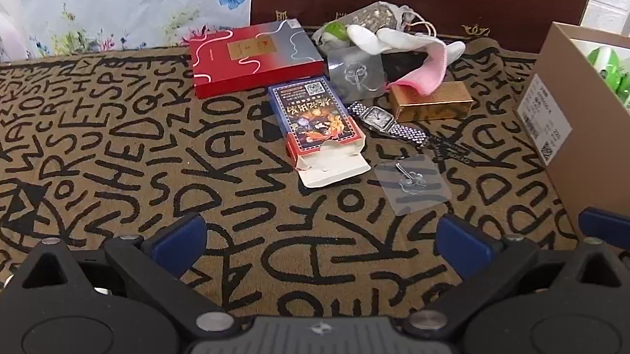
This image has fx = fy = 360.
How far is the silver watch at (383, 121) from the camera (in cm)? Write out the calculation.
Physical span: about 8.2 cm
Edge pixels: (350, 105), (425, 143)
Span in the image = sqrt((425 - 350)^2 + (143 - 105)^2) = 84 px
Depth = focal length * physical span / span in the image = 360 * 8.2 / 84 = 35.1 cm
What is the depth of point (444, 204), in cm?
28.3
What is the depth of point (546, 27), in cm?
46.2
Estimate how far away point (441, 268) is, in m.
0.243
